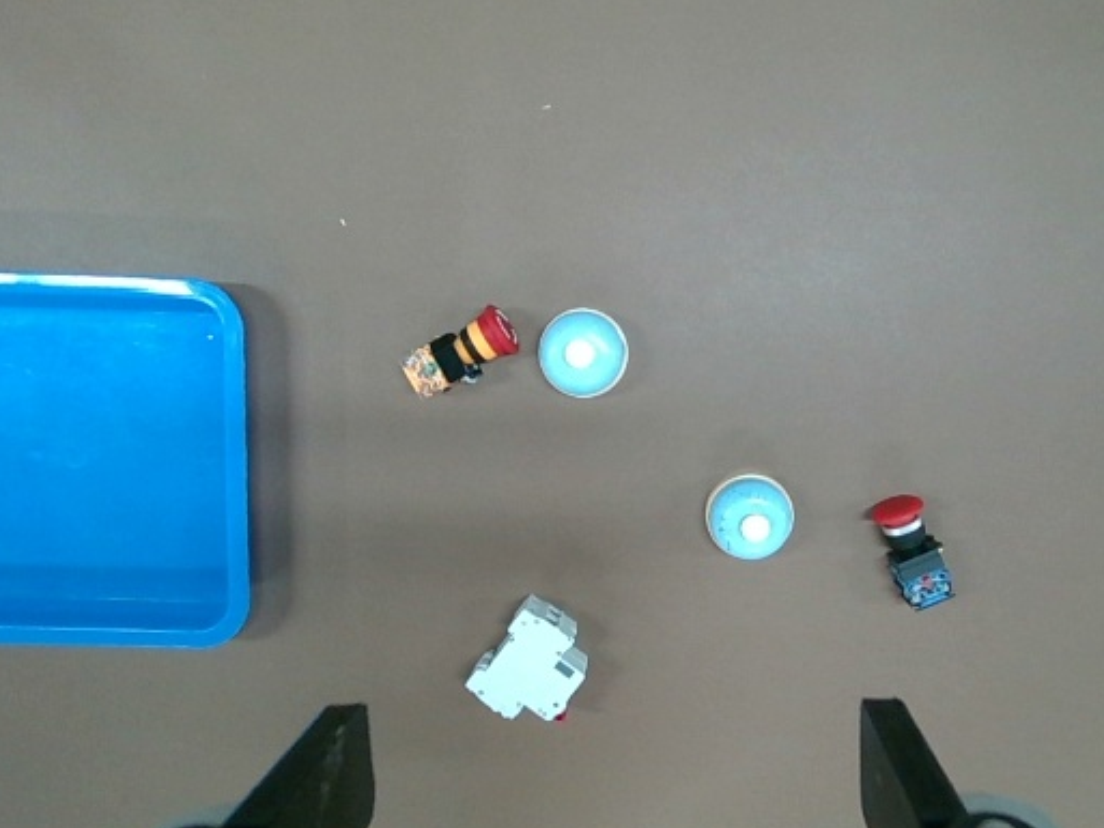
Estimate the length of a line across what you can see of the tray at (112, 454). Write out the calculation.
Actual span ≈ 25.9 cm
Opposite edges: (112, 278), (112, 644)
Span in the image = 644 - 278 = 366 px
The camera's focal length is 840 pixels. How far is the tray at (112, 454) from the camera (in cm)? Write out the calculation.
Depth = focal length * actual span / span in the image = 840 * 25.9 / 366 = 59.4 cm
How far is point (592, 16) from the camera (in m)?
0.583
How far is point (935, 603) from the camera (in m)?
0.609
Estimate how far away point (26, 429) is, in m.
0.601
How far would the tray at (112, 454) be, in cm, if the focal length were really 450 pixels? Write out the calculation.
Depth = focal length * actual span / span in the image = 450 * 25.9 / 366 = 31.8 cm
